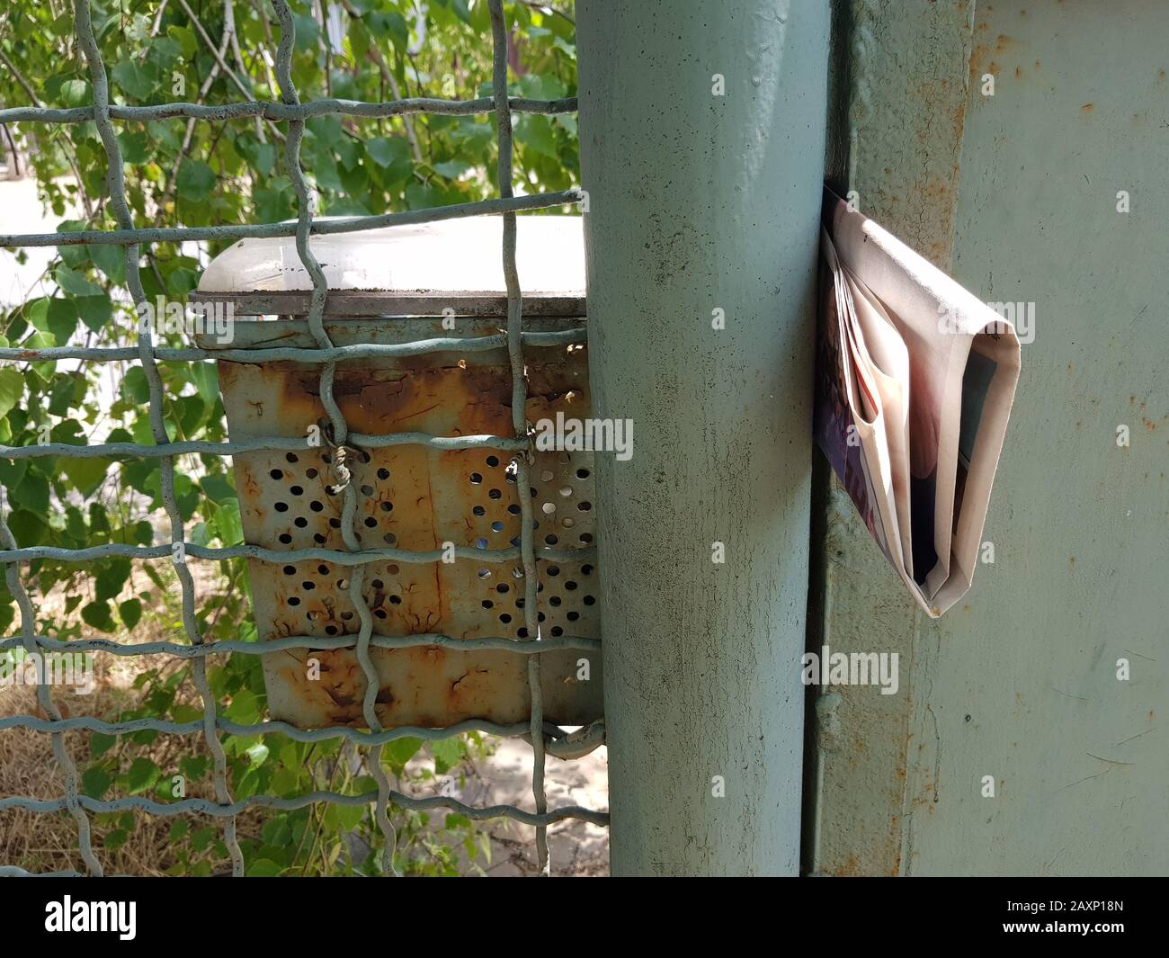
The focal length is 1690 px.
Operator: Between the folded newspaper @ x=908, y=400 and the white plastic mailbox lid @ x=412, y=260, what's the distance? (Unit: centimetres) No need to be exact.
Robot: approx 36 cm
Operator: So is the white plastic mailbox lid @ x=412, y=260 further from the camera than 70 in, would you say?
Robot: No.
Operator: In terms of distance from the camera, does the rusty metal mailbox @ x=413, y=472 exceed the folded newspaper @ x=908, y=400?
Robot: Yes.
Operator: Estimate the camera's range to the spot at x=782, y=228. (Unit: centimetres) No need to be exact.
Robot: About 96 cm.
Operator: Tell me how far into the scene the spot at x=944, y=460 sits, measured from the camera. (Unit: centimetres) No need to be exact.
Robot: 89 cm or so.
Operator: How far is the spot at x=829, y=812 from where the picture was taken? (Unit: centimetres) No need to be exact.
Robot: It's roughly 115 cm from the lens.
